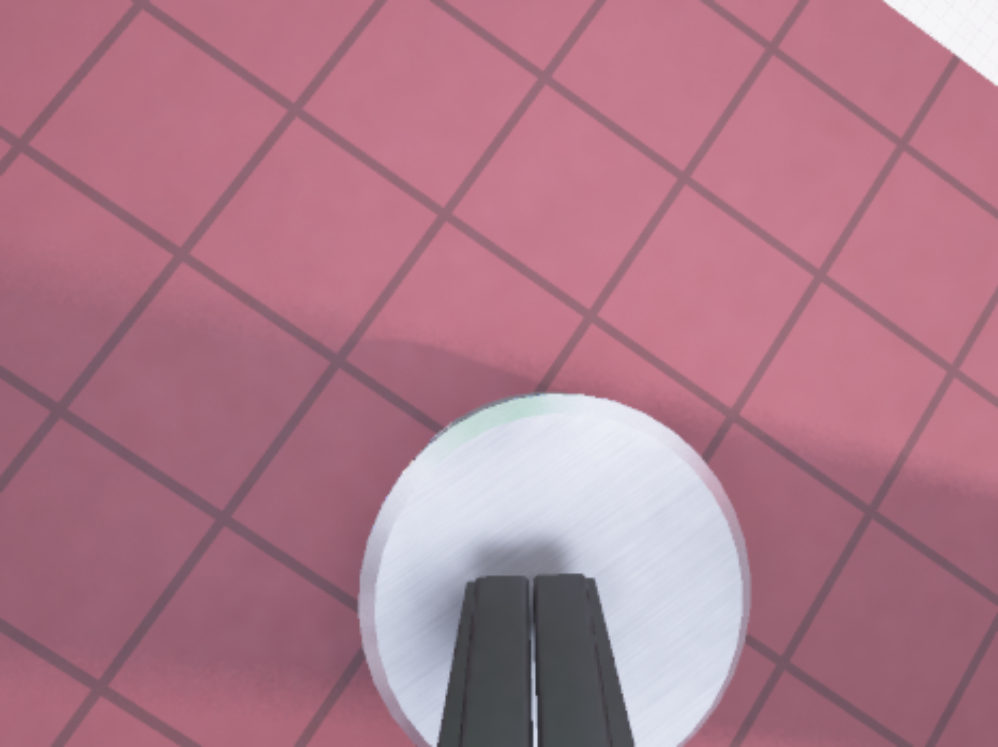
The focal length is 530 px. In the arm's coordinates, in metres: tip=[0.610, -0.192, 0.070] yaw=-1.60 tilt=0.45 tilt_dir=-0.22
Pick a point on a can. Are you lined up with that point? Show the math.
Can: pixel (562, 519)
Spot straight below the gripper: (527, 600)
Error right in the image ~ 0.009 m
Error up in the image ~ 0.016 m
Image right, in the arm's axes = (cos(yaw), sin(yaw)) = (cos(-1.60), sin(-1.60)) = (-0.029, -1.000)
Image up, in the arm's axes = (-sin(yaw), cos(yaw)) = (1.000, -0.029)
Move = error right * image right + error up * image up = 0.009 * (-0.029, -1.000) + 0.016 * (1.000, -0.029) = (0.016, -0.009) m
Target = tip + move = (0.610, -0.192) + (0.016, -0.009) = (0.626, -0.201) m
Distance to move = sqrt(0.016**2 + (-0.009)**2) = 0.018 m
Lined up (within 0.02 m)? 0.018 < 0.02, so yes
